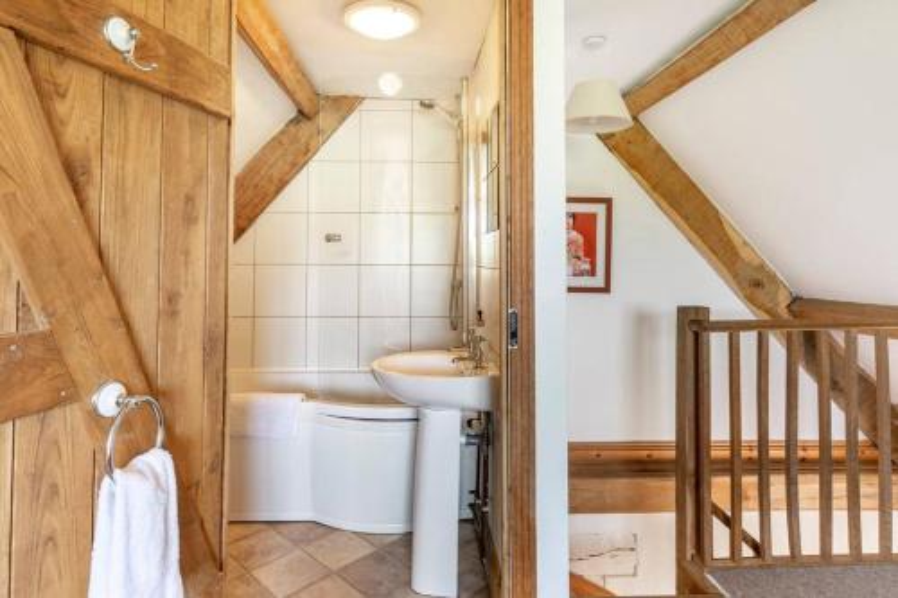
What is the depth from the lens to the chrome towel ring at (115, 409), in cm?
91.3
